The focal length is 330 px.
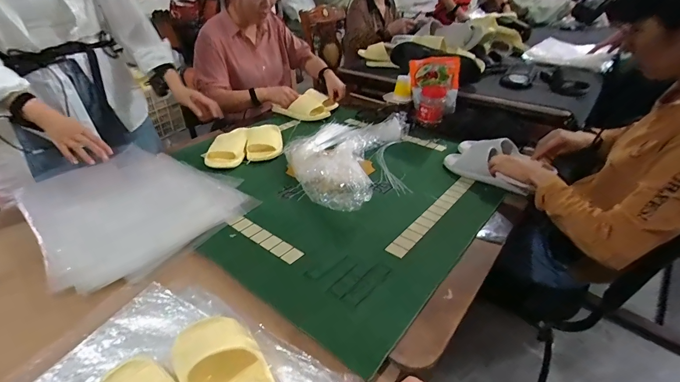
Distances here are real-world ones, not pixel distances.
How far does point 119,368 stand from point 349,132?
3.042 feet

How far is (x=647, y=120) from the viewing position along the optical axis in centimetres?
71.9

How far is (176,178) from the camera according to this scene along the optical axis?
0.848 metres

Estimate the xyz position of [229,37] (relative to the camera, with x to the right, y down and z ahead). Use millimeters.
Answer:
(-461, -640, 1398)

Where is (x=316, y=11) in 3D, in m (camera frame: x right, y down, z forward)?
(-0.175, -1.316, 2.452)

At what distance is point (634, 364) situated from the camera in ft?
4.296

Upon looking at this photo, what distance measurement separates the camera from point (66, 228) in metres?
0.721

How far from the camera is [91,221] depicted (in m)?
0.738

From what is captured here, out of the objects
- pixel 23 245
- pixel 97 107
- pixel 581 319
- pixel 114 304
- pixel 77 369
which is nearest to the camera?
pixel 77 369

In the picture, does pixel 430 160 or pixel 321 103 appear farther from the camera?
pixel 321 103

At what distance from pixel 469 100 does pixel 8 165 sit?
8.723 ft

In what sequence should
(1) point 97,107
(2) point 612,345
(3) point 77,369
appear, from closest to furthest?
(3) point 77,369 → (1) point 97,107 → (2) point 612,345

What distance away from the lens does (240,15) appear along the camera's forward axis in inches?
54.37

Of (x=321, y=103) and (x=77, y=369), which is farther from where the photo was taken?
(x=321, y=103)

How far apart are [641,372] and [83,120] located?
2.157 m

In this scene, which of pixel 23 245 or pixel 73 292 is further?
pixel 23 245

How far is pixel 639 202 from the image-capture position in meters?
0.608

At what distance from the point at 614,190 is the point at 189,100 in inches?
47.71

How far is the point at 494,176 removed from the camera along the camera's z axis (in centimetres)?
92.5

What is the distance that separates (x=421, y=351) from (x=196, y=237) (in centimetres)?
50.8

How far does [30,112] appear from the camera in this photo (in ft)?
2.752

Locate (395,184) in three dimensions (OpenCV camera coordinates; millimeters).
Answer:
(153, -19, 924)

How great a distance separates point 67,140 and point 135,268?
1.492 feet
